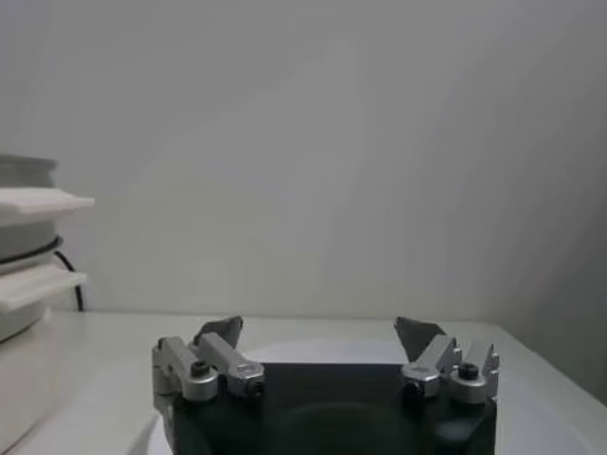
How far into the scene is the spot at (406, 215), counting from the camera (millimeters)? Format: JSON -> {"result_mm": 584}
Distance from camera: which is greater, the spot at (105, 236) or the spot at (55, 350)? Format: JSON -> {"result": "spot at (105, 236)"}
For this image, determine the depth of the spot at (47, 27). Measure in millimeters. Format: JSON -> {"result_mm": 567}
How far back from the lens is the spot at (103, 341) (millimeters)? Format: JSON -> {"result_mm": 496}
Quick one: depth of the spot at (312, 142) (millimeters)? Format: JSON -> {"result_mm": 571}
